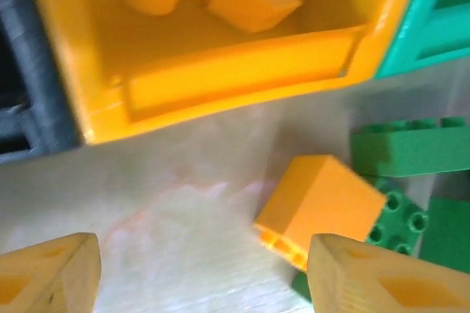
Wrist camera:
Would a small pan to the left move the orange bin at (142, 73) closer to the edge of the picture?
no
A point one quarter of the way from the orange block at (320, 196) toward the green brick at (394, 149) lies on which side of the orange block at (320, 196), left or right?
right
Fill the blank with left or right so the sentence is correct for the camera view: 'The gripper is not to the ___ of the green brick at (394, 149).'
right
